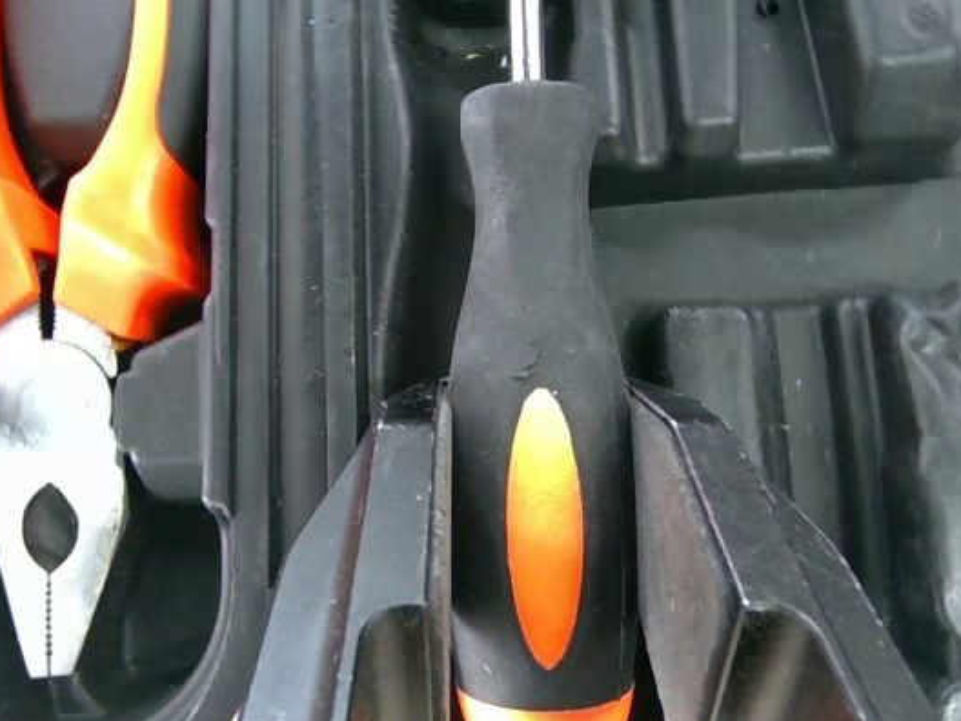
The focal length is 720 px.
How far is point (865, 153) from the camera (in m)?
0.103
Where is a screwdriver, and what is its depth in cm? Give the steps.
Location: (541, 476)
Endpoints: (454, 350), (618, 346)
Size in the image = √((618 - 454)² + (350 - 346)²) = 164 px
Physical size ≈ 1.9 cm
Distance from the camera = focal length × physical size / size in the image = 720 × 1.9 / 164 = 8.3 cm
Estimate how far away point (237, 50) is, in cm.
9.8
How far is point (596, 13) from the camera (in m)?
0.103
